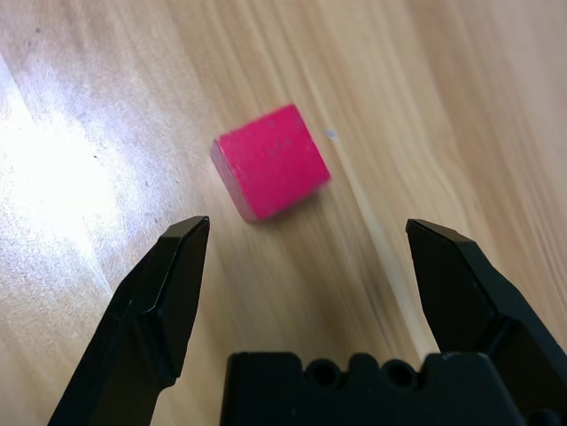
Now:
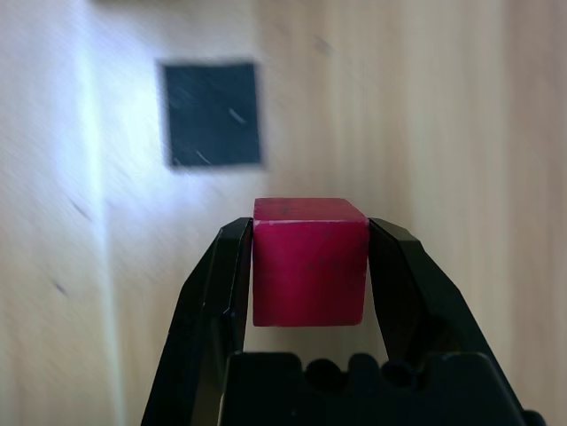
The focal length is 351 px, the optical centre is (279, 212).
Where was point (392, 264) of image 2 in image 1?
on the gripper
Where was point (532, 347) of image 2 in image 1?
[440, 45]
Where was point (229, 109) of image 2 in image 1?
out of view
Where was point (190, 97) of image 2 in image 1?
out of view
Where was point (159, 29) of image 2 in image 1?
out of view
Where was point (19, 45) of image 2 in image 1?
out of view
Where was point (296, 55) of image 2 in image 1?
out of view
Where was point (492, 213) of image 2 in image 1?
out of view
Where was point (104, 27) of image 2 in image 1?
out of view
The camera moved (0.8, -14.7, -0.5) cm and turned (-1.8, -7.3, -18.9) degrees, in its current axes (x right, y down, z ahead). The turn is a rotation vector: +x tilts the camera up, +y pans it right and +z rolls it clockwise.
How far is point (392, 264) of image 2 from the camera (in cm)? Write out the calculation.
Same point in image 1: it moves with the camera, so can't triangulate
Estimated depth ≈ 10.4 cm
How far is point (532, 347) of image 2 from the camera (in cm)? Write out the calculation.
Same point in image 1: (440, 45)
Lens distortion: small
Corrected for the turn = (440, 45) rotated by (1.8, 7.3, 18.9) degrees = (553, 92)
Parallax in y = 92 - 347 = -255 px
Pixels from centre = 92 - 212 = -120 px
Depth = (focal length × move down - pixels from centre × move ahead) / parallax = (351 × (-14.7) - (-120) × (-0.5)) / (-255) = (-5159.7 - 60) / (-255) = -5219.7 / (-255) = 20.5 cm
